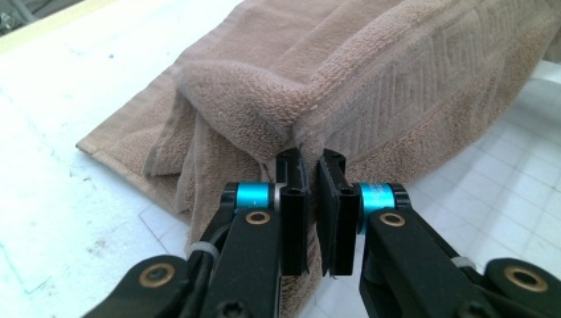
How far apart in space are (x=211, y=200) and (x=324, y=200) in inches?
3.38

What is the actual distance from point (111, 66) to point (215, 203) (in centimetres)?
20.8

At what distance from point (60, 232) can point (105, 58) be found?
180mm

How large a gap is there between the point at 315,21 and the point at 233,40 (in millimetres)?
86

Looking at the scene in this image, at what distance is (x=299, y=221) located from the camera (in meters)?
0.081

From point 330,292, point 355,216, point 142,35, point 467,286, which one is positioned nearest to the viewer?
point 467,286

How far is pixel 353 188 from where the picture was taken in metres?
0.081

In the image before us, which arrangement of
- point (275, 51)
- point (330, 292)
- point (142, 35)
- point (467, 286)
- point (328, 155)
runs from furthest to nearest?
point (142, 35) → point (275, 51) → point (330, 292) → point (328, 155) → point (467, 286)

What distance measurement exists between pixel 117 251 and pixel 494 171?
25.4 centimetres

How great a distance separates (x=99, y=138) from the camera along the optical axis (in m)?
0.223

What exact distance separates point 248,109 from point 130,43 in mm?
253

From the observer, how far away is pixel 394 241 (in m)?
0.063

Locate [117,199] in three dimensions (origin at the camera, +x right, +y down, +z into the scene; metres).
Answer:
(-0.112, 0.028, 0.196)

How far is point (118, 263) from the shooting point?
0.173m

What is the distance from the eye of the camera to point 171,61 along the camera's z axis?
0.904 feet

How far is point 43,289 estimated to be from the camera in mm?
166

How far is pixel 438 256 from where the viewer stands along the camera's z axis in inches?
2.28

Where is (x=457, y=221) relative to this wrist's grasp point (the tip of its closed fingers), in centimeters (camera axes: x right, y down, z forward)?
(10.1, 3.2, 6.5)

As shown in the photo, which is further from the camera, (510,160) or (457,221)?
(510,160)

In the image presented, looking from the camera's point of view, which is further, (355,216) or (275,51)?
(275,51)

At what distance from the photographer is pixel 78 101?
0.252 metres

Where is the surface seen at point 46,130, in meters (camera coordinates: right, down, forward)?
(-0.193, -0.024, 0.234)

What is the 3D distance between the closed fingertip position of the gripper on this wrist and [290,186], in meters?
0.030

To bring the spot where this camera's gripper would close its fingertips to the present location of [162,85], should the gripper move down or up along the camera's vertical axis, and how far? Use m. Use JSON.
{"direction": "up", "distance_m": 0.073}

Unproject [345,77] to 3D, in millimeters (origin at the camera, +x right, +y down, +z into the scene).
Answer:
(25, -32, 111)

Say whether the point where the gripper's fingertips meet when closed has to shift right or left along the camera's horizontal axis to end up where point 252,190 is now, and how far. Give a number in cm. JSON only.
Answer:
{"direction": "left", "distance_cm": 1.8}

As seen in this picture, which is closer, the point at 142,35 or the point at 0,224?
the point at 0,224
